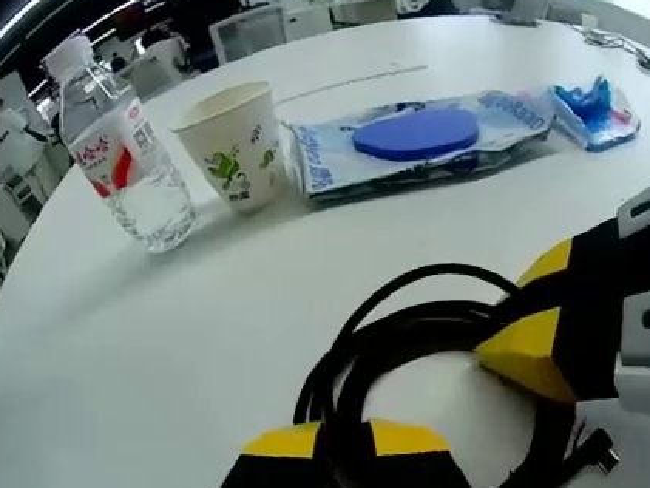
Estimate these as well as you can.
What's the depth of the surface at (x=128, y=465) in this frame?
approx. 119 mm
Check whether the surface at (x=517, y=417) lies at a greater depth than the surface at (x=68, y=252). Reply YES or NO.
NO
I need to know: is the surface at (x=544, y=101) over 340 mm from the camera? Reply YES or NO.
NO
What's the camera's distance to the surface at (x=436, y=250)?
approx. 172 mm
